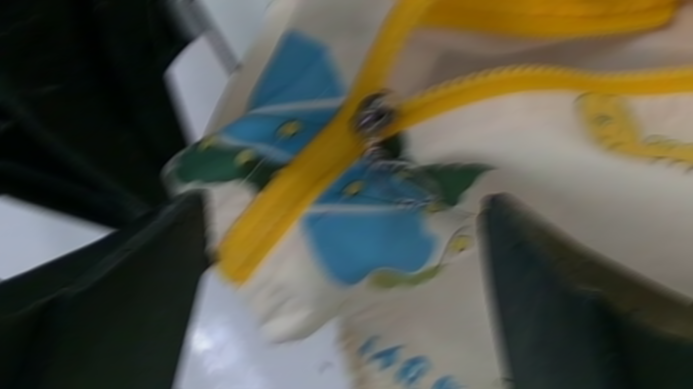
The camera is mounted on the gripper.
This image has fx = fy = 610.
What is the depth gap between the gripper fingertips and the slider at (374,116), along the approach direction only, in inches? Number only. 1.2
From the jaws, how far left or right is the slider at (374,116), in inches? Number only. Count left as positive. -0.3
